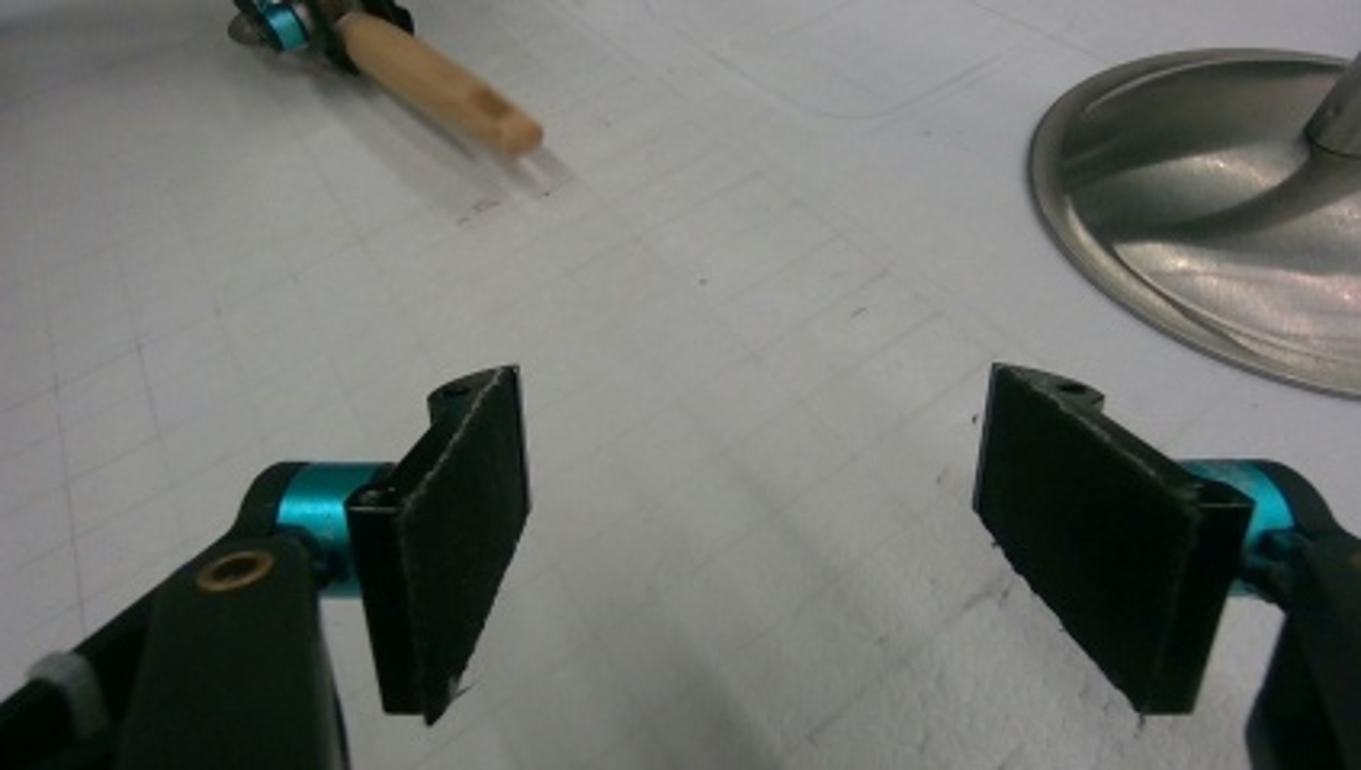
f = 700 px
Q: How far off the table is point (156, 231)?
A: It's 0 mm up.
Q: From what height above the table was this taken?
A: It's 146 mm up.
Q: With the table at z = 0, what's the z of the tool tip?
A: The tips are 51 mm up.
